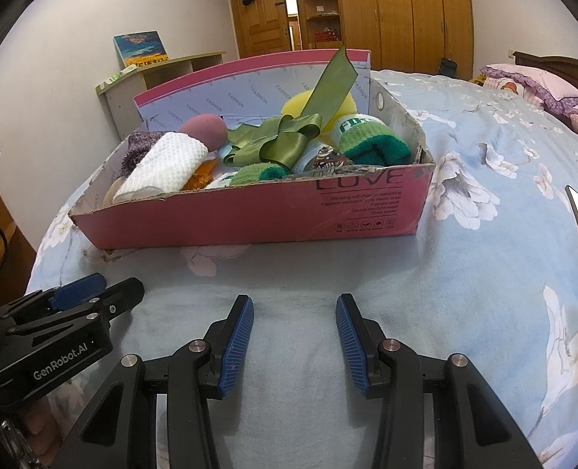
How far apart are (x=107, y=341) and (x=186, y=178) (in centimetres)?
11.5

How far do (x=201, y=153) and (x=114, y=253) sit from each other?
117 millimetres

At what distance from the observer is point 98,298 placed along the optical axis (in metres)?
0.104

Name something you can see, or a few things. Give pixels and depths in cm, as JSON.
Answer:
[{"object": "white waffle cloth", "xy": [161, 165], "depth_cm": 14.4}, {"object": "pink cardboard box", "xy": [256, 224], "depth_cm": 13.2}, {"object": "green ribbon bow", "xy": [280, 143], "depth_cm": 15.0}, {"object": "light blue floral sheet", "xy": [489, 196], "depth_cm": 12.6}, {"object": "yellow sponge", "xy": [296, 104], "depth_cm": 16.4}, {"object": "pink ball", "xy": [203, 129], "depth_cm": 18.7}]

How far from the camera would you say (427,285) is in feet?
0.346

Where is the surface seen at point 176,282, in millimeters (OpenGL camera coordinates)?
(-71, -30, -136)

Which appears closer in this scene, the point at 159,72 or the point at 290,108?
the point at 290,108

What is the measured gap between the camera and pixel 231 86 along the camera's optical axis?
21.4 cm

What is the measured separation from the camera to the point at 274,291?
124 mm

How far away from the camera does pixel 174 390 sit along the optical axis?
0.174ft

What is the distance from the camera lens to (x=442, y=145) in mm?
168

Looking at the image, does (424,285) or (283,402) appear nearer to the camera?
(283,402)

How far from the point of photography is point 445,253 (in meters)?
0.107

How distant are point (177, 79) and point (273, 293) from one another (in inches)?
9.81

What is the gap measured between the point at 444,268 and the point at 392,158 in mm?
79

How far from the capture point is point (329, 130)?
0.570ft

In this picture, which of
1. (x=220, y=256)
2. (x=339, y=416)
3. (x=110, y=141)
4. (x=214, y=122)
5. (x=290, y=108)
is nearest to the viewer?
(x=339, y=416)

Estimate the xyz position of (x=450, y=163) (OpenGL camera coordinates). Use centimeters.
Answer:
(12.0, 5.4, -14.2)
